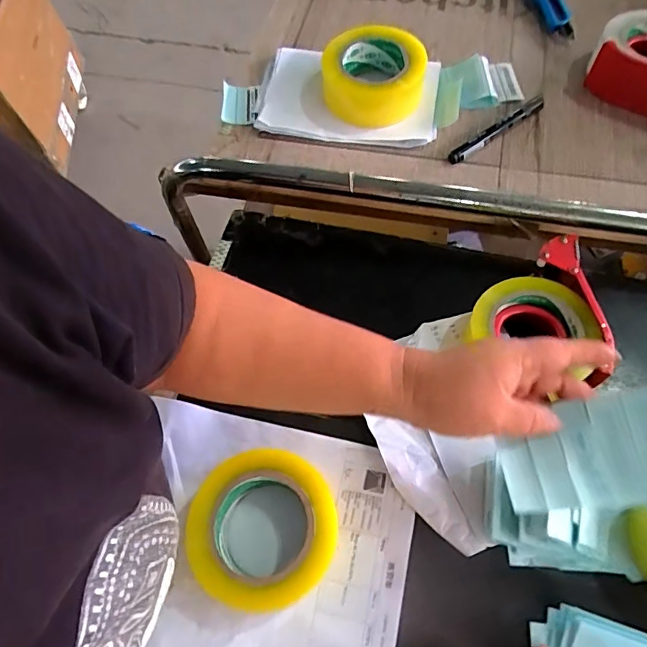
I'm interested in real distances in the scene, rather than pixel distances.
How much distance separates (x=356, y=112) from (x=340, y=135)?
32 mm

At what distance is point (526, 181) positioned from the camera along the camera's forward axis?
554mm

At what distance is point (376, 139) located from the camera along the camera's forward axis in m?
0.59

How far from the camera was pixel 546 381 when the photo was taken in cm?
33.8

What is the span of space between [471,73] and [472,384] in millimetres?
468

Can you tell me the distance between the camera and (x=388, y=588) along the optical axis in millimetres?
400

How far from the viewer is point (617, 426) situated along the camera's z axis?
32.6cm

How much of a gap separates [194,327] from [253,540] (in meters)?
0.21

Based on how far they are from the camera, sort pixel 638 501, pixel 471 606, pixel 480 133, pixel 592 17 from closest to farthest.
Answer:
pixel 638 501
pixel 471 606
pixel 480 133
pixel 592 17

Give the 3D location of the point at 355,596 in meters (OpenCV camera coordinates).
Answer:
(0.027, 0.225, 0.398)

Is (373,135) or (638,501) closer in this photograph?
(638,501)

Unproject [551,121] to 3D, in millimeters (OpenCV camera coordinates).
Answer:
(277, -246, 588)

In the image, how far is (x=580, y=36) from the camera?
64.9 cm

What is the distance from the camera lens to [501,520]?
395 mm

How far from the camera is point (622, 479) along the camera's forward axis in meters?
0.32

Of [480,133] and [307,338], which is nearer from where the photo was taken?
[307,338]

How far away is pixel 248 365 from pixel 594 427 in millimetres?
242

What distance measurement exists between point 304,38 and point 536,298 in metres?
0.53

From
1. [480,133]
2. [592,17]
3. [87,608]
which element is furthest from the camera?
[592,17]

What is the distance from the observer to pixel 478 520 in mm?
412

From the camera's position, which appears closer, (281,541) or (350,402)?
(350,402)

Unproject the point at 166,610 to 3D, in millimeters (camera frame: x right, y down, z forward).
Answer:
(-129, 236, 397)

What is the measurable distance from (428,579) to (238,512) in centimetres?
17.3
